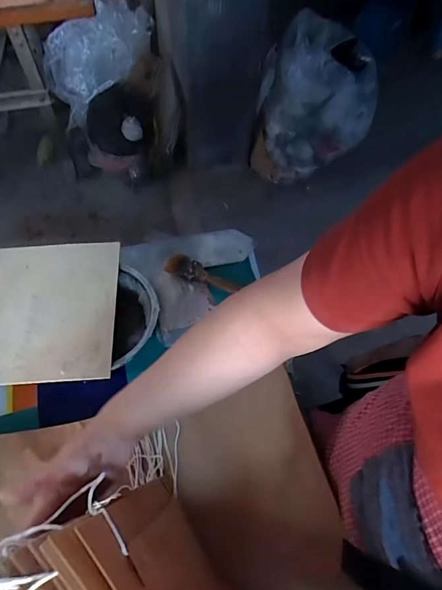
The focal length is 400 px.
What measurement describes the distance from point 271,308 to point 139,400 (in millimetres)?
159

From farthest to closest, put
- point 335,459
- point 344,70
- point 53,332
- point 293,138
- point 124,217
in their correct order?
1. point 124,217
2. point 293,138
3. point 344,70
4. point 53,332
5. point 335,459

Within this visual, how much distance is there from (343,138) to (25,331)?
4.567 ft

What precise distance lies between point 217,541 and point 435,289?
0.512m

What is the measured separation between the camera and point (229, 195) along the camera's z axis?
188.4 centimetres

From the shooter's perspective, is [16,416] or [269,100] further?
[269,100]

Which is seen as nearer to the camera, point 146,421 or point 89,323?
point 146,421

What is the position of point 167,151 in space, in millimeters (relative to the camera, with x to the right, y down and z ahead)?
(-240, -644, 1849)

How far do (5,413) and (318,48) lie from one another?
1588 mm

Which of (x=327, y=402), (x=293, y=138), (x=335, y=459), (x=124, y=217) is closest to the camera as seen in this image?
(x=335, y=459)

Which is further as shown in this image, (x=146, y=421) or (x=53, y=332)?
(x=53, y=332)

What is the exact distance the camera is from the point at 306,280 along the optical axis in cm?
32.8

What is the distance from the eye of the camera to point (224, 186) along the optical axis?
1891 millimetres

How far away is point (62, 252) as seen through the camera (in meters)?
0.789

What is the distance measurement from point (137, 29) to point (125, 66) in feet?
0.580

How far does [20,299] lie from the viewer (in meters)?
0.740

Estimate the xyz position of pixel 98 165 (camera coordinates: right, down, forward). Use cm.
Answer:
(-61.4, -64.5, 205.0)

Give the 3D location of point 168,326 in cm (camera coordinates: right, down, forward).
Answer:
(-9.5, 5.8, 72.8)

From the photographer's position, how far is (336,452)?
556 millimetres

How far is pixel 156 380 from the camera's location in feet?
1.326

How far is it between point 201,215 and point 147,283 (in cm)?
123.1

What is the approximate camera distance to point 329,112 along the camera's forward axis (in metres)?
1.553

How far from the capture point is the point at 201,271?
775mm
